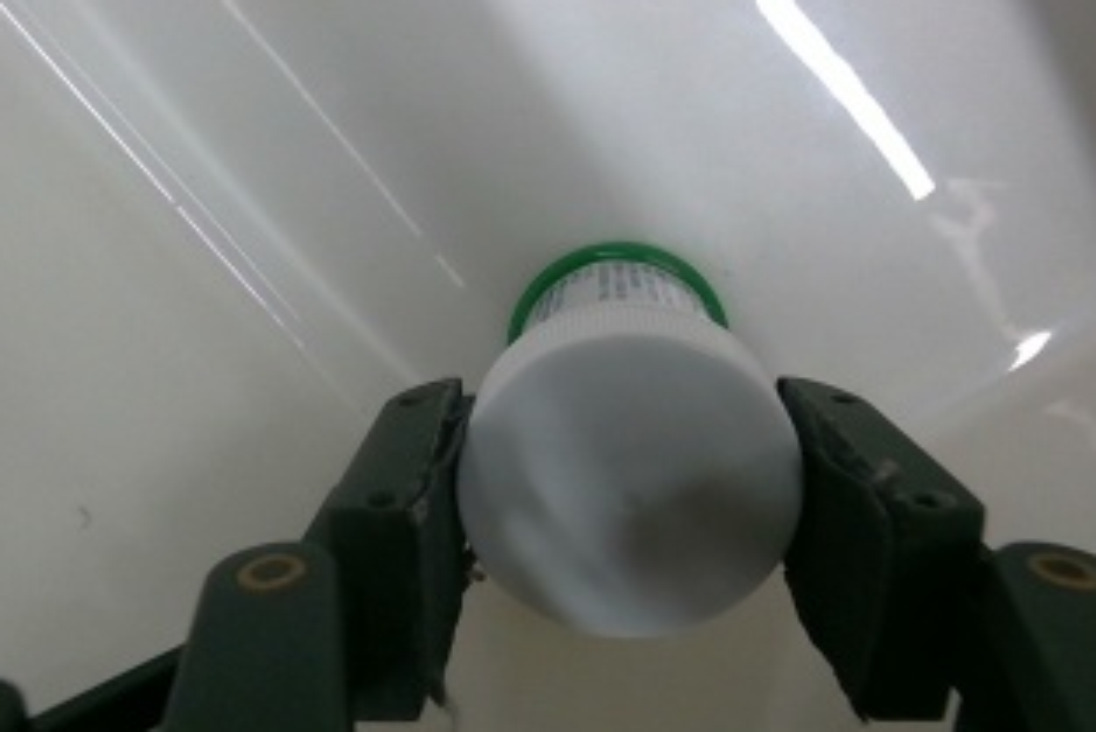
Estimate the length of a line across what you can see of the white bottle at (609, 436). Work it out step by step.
Actual span ≈ 3.5 cm
Edge pixels: (487, 378), (794, 524)
Span in pixels = √((794 − 487)² + (524 − 378)²) = 340 px
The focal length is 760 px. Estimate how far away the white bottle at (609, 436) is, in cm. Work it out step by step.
Depth = focal length × actual span / span in pixels = 760 × 3.5 / 340 = 7.8 cm
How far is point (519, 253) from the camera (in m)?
0.132
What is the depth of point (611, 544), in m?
0.076
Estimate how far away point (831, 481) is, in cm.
7.8
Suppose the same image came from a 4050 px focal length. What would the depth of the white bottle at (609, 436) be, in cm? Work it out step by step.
Depth = focal length × actual span / span in pixels = 4050 × 3.5 / 340 = 41.7 cm
